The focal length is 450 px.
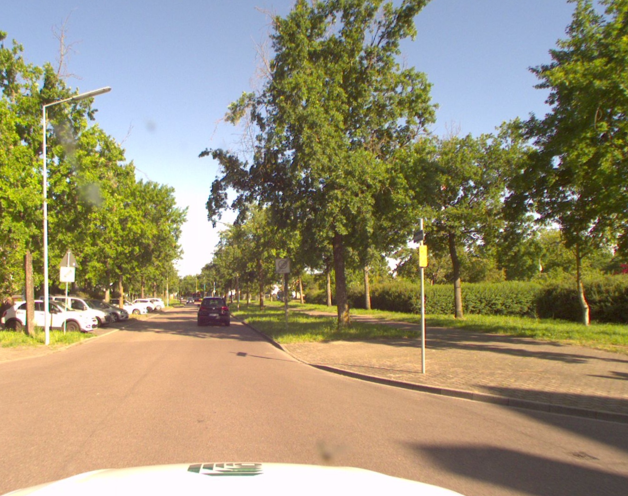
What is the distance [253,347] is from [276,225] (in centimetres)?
549

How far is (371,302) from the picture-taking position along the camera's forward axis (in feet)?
141

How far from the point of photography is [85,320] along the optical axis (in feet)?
60.3

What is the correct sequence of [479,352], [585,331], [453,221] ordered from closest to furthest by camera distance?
[479,352] < [585,331] < [453,221]

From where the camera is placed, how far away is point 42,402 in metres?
6.03

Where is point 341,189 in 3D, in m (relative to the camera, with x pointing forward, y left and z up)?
(14.63, -0.66, 1.74)

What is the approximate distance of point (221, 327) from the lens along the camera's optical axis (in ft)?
78.2

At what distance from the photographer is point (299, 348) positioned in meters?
13.9

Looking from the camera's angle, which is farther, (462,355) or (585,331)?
(585,331)

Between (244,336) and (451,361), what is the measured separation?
9777 mm

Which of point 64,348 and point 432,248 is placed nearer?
point 64,348

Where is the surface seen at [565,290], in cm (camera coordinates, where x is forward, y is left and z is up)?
(2945, -1382, -253)

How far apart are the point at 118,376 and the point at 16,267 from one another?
30.0 m

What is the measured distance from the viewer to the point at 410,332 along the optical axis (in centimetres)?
1689

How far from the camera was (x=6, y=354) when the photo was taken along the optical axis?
11.9 m

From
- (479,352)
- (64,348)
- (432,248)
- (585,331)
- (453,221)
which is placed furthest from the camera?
(432,248)

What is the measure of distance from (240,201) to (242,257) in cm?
2431

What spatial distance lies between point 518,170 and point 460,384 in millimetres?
9078

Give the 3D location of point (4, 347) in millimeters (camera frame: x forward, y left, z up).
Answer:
(12923, 10116, -3169)

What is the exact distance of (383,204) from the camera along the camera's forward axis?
1736cm

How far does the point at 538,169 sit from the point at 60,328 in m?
18.1

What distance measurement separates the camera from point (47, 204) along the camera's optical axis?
15.3m

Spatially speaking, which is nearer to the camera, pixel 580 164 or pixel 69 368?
pixel 69 368
